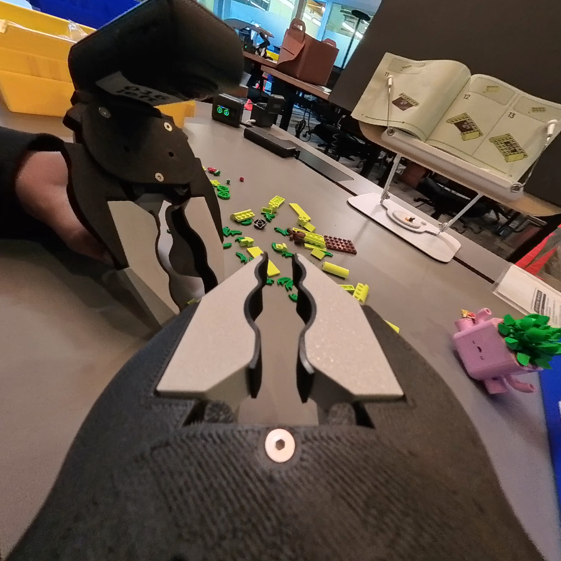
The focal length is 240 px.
Operator: Compared with the spot at 82,127, is the spot at 12,537 farther from the camera?
Options: Yes | No
Robot: No
Operator: Who's farther from the camera here, the spot at 248,375 or the spot at 39,373?
Options: the spot at 39,373 | the spot at 248,375
Robot: the spot at 39,373
Operator: Check: the spot at 108,216 nearer than 30 centimeters to camera?
Options: Yes | No
Robot: Yes
